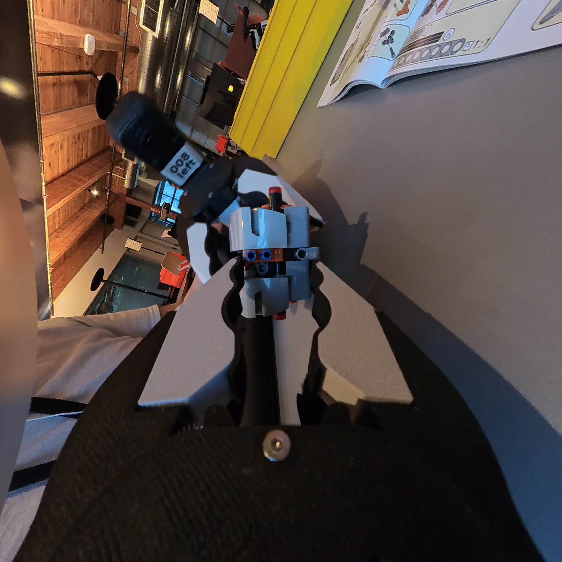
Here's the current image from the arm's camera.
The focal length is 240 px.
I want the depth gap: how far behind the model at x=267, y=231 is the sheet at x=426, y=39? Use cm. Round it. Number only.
3
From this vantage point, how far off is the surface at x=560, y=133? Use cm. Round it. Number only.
9
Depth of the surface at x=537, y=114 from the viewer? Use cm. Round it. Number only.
10
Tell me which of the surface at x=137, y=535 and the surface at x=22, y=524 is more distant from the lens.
surface at x=22, y=524
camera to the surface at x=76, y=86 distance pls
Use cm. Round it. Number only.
405
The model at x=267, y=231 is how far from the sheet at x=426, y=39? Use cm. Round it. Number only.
17
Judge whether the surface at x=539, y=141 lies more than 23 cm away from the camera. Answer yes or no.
No
